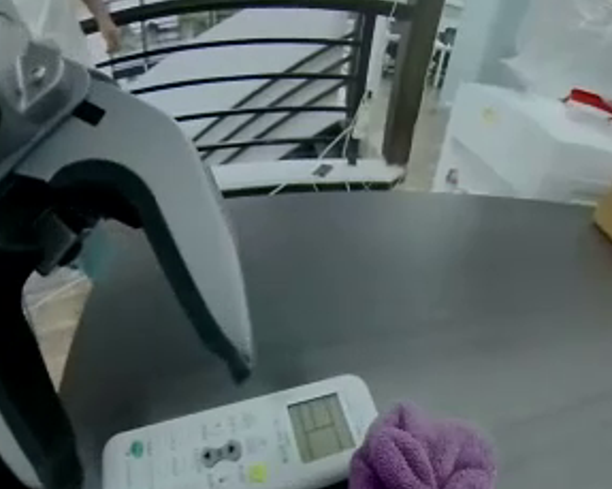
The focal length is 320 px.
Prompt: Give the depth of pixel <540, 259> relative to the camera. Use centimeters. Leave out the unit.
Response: 26.5

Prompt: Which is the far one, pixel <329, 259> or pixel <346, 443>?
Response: pixel <329, 259>

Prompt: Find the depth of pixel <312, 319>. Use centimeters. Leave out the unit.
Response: 21.1

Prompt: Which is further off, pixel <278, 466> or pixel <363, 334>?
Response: pixel <363, 334>

